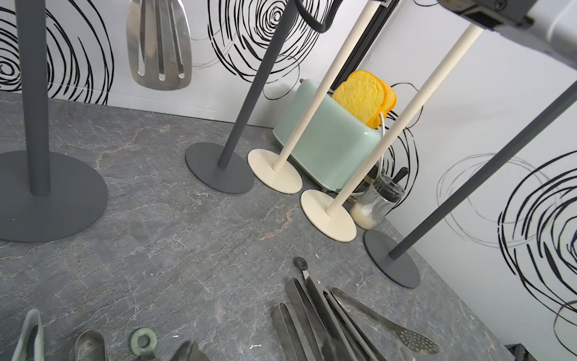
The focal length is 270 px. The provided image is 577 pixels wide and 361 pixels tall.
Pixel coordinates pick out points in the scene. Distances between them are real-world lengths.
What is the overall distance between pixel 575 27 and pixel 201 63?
1.810 feet

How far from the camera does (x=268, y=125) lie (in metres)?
0.83

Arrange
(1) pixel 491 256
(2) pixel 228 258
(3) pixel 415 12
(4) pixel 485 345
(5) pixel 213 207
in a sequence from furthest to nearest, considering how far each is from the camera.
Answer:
1. (3) pixel 415 12
2. (1) pixel 491 256
3. (4) pixel 485 345
4. (5) pixel 213 207
5. (2) pixel 228 258

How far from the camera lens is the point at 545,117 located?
0.44 metres

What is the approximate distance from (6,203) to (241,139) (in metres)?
0.45

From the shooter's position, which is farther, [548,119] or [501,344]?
[501,344]

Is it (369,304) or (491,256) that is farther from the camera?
(491,256)

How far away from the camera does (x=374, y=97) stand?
0.61m

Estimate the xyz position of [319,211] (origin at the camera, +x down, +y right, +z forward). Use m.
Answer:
(0.063, 0.061, 0.579)

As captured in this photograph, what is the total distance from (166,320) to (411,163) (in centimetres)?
69.4

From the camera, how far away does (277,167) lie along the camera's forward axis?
60.3 cm

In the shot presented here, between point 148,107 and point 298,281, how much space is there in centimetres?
45.6

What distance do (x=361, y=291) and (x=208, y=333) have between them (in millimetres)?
287

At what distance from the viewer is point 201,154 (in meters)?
0.51

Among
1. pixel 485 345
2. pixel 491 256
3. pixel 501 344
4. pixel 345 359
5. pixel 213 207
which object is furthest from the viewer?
pixel 491 256

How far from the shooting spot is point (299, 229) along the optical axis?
1.663ft

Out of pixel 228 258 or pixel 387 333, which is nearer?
pixel 228 258

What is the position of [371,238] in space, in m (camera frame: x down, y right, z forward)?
(0.122, 0.178, 0.613)

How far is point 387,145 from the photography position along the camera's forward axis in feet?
1.66

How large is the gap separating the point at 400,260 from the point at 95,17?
0.72 m

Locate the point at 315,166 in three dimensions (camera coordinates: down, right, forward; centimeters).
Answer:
(-2.9, 5.9, 64.0)

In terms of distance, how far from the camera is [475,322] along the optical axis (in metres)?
0.60

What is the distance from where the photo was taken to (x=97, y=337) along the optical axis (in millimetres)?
220
